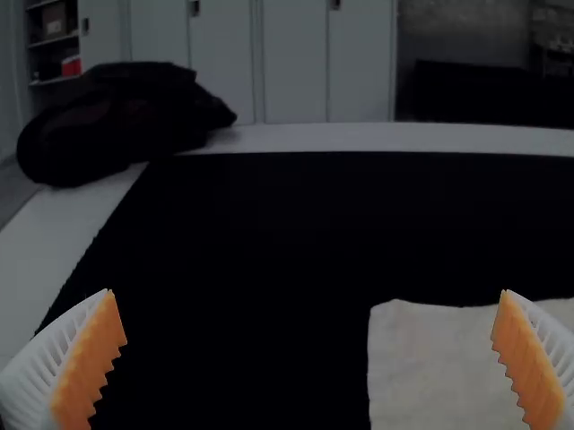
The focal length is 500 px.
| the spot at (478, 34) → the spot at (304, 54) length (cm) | 157 |
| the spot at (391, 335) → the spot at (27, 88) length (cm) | 414 |
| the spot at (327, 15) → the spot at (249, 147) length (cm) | 263 |
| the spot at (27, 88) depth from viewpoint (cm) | 343 |
